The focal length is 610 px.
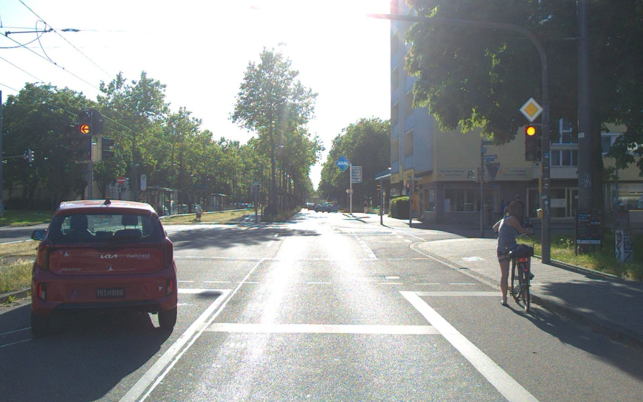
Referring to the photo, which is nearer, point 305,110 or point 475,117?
point 475,117

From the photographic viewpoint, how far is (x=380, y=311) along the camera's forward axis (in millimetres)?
8712

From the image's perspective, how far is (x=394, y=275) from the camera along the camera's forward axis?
13010 mm

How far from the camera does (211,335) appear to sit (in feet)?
22.9

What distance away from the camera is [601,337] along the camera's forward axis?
7.06 meters

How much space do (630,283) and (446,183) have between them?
117 feet

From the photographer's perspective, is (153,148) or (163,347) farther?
(153,148)

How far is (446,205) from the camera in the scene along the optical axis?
46.2 meters

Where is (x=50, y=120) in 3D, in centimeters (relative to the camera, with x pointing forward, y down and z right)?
(6892, -862, -3058)

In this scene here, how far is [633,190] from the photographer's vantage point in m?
50.8

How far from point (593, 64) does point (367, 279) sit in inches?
434

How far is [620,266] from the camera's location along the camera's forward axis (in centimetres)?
1219

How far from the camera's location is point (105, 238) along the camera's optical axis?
881 cm

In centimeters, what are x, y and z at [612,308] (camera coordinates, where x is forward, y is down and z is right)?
(829, 142, 402)

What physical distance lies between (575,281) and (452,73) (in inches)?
298

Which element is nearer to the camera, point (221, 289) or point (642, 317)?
point (642, 317)

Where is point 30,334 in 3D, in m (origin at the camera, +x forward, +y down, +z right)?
(6.92, 1.45, -3.31)

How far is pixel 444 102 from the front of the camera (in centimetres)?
1854

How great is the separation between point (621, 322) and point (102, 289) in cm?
616

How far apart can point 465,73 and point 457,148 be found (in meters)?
29.0

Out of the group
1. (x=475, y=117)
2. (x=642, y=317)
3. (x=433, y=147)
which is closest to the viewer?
(x=642, y=317)

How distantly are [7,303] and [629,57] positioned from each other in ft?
47.5

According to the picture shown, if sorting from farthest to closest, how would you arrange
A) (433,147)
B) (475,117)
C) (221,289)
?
(433,147), (475,117), (221,289)
